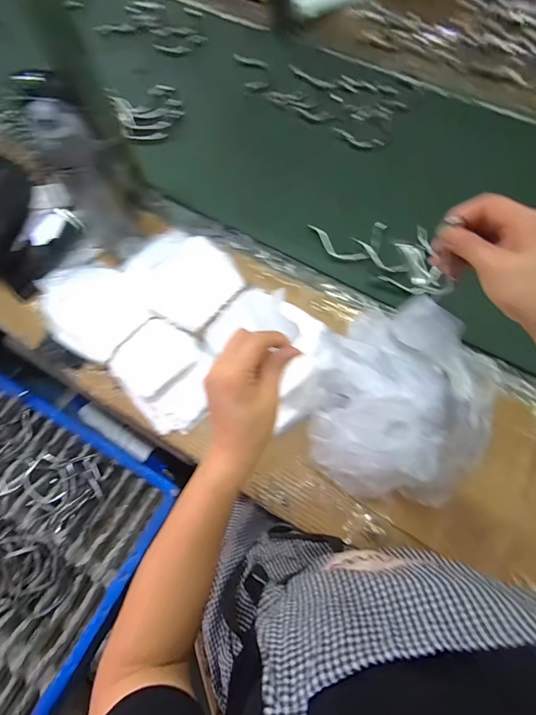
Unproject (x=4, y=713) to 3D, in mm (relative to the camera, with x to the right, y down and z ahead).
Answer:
(-458, 618, 622)

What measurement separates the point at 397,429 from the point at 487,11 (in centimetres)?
97.9

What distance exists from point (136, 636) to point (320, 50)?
1.005 meters

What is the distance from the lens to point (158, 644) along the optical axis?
11.68 inches

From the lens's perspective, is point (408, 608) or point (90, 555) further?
point (90, 555)

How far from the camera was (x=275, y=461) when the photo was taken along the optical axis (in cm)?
53.2

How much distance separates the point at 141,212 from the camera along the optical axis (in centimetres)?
58.1

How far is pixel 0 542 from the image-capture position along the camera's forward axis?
638mm

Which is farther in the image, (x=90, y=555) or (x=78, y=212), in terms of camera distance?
(x=90, y=555)

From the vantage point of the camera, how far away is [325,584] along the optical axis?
0.968 feet

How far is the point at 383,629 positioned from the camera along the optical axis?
23.5 cm

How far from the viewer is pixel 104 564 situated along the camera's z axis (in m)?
0.634

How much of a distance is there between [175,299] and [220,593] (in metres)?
0.431

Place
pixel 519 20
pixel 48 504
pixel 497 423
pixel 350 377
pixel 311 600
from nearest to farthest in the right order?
pixel 311 600
pixel 350 377
pixel 497 423
pixel 48 504
pixel 519 20

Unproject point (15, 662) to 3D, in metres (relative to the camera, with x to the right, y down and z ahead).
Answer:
(-0.421, 0.508, 0.597)

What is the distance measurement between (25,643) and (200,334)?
61.2 cm

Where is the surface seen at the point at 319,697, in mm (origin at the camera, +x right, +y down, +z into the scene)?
(29, 192, 202)

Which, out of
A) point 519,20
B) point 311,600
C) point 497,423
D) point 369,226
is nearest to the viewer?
point 311,600

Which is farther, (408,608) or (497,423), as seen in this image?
(497,423)

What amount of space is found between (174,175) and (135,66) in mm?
314

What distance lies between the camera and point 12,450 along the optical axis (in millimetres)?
712

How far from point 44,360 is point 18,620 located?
46.6 cm

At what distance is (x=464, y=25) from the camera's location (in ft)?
2.434
